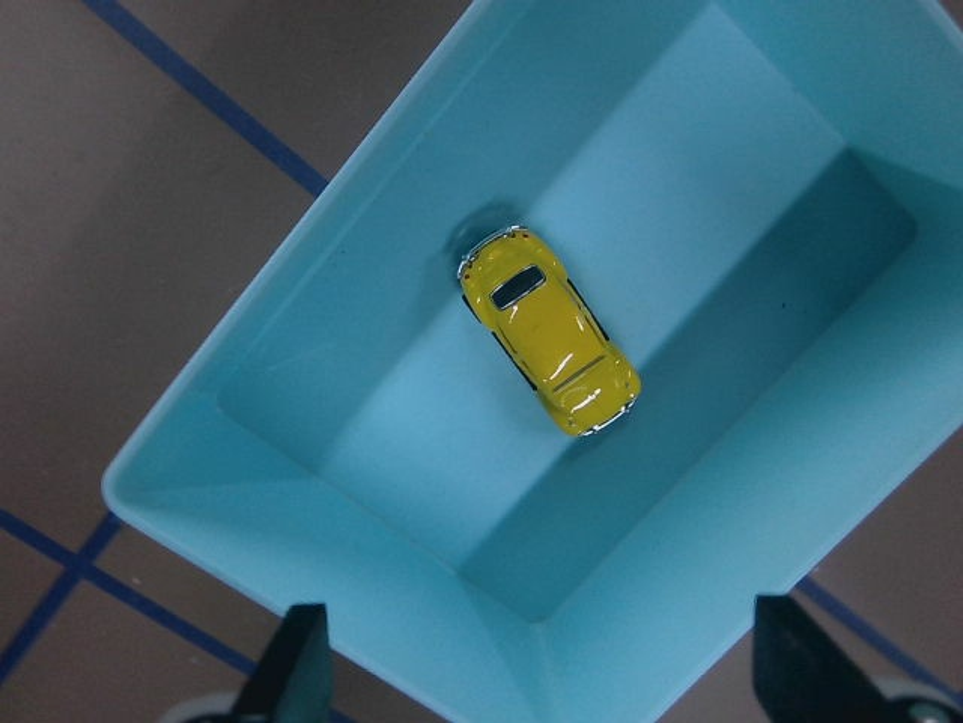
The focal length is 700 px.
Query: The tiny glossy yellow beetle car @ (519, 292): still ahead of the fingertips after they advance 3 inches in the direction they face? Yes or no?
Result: yes
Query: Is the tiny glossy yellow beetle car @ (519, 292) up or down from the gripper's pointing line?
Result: up
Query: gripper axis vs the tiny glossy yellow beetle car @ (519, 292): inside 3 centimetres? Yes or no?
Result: no
